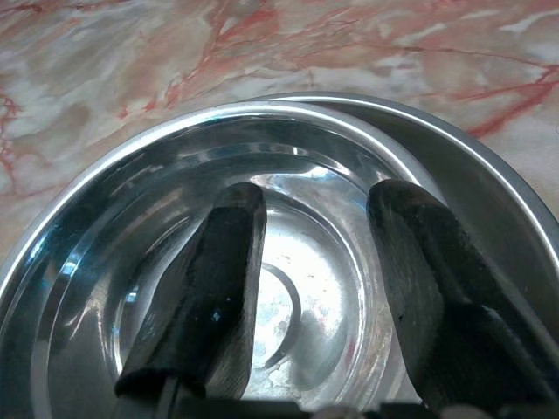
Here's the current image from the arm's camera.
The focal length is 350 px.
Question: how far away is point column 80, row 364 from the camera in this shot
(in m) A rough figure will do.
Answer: Looks like 0.13 m.

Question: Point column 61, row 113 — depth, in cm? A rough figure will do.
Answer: Somewhere near 30 cm.

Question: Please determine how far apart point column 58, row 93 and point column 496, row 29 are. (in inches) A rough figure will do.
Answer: Best guess: 15 in.

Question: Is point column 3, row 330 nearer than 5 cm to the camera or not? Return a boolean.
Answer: false

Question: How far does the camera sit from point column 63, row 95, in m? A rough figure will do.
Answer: The camera is 0.32 m from point column 63, row 95.

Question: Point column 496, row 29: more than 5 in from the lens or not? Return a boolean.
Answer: true

